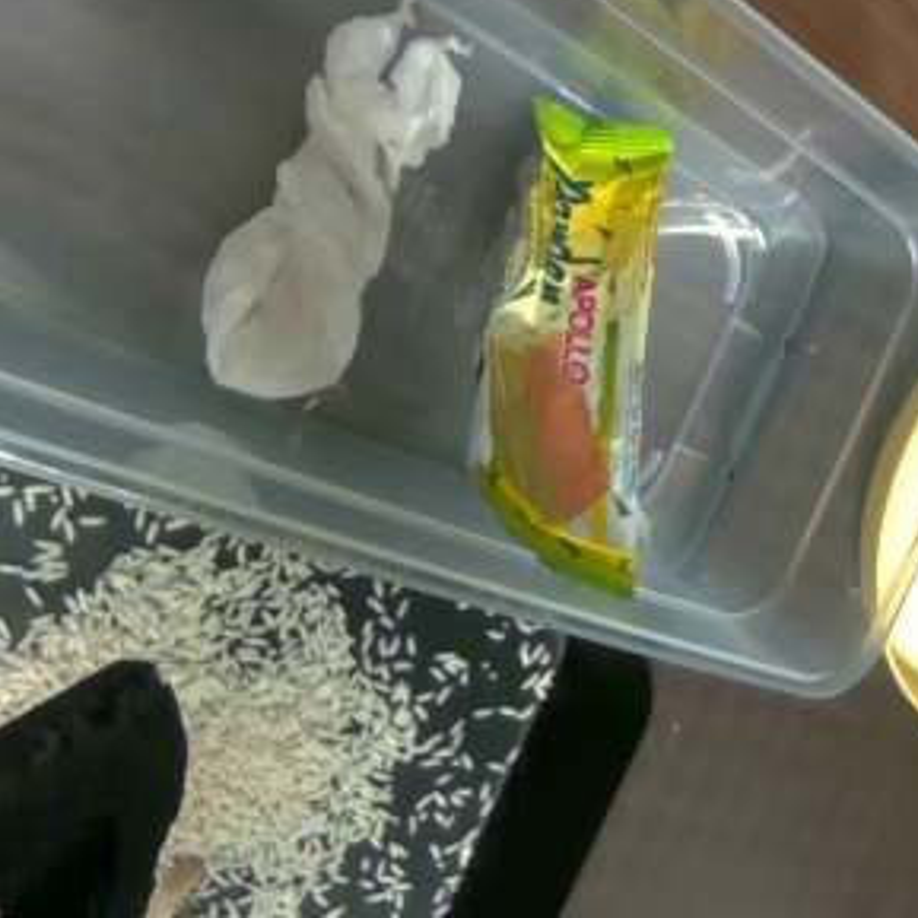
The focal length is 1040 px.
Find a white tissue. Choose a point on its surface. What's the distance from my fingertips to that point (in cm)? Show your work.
Where the fingertips would meet: at (603, 713), depth ≈ 9.5 cm
White tissue: at (300, 255), depth ≈ 24.8 cm
Forward = object depth − fingertip depth = 24.8 − 9.5 = 15.3 cm
Right of the fingertips ≈ -7.4 cm
Down from the fingertips ≈ -5.6 cm
Straight-line distance = √(forward² + right² + down²) = √(15.3² + (-7.4)² + (-5.6)²) = 17.9 cm
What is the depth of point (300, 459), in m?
0.276
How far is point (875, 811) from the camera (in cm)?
43.0
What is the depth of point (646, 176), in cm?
28.8
